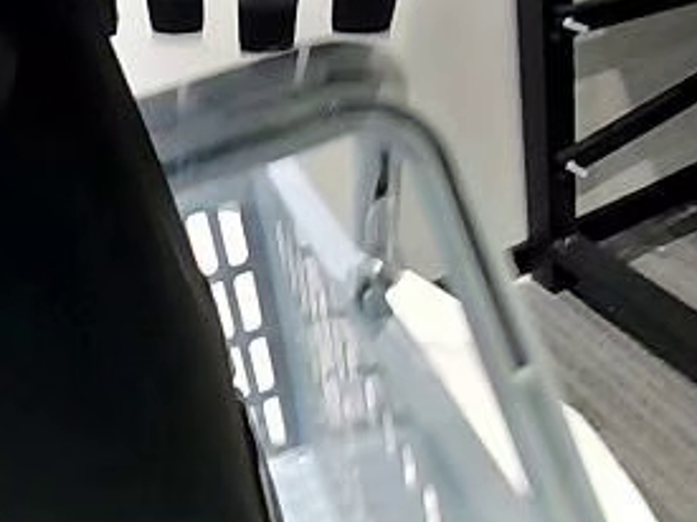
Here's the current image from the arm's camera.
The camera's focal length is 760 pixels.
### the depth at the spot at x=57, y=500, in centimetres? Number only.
7

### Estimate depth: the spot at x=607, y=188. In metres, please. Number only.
1.05

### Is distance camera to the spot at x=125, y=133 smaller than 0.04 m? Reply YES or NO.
NO

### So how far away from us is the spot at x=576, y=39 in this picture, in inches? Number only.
34

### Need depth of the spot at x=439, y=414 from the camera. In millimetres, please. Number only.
221

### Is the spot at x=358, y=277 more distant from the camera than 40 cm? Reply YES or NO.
NO

